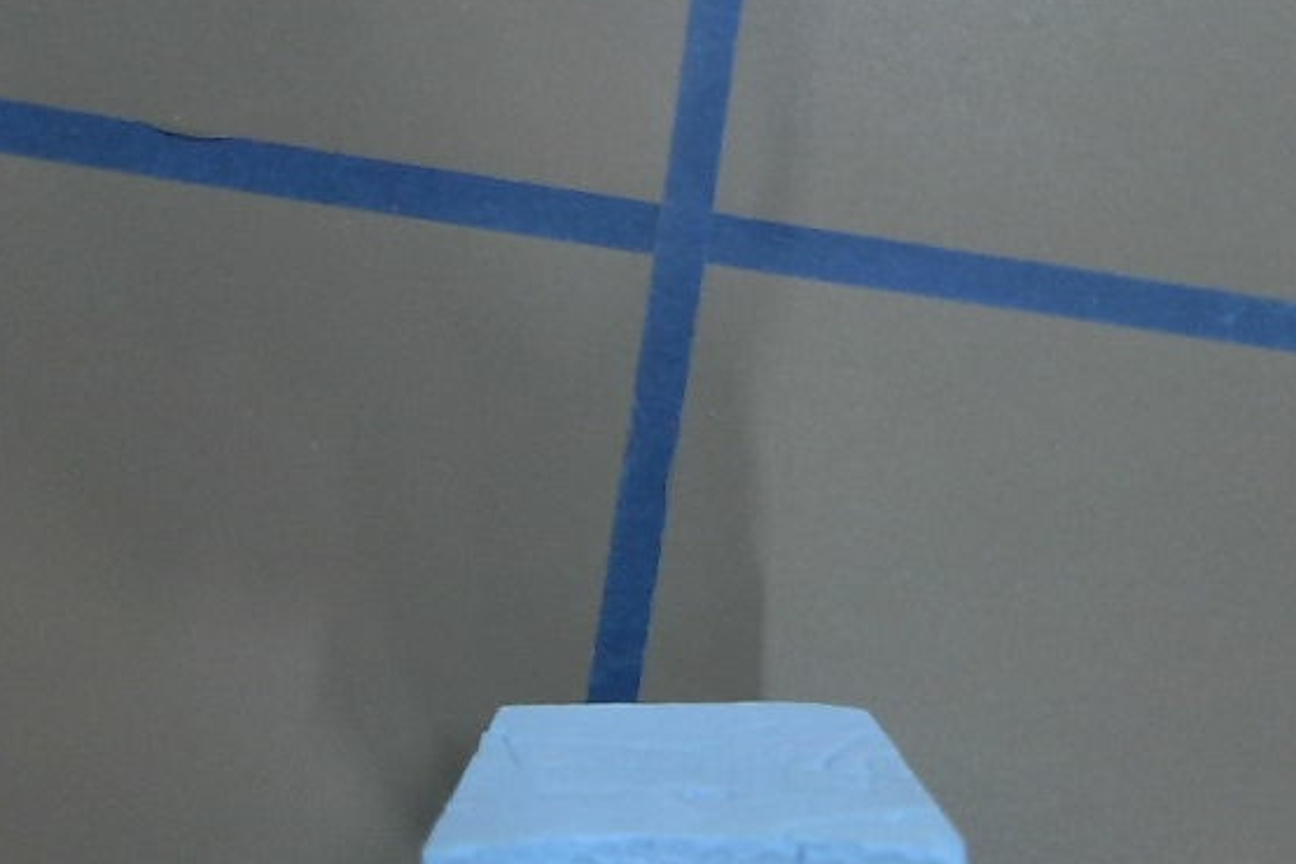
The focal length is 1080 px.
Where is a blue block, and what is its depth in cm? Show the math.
Location: (739, 809)
Edges: (444, 811), (939, 811)
Size in the image = 939 - 444 = 495 px
Physical size: about 6.0 cm
Depth = focal length * physical size / size in the image = 1080 * 6.0 / 495 = 13.1 cm
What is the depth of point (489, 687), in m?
0.206
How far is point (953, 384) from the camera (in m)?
0.211
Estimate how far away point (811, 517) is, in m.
0.210
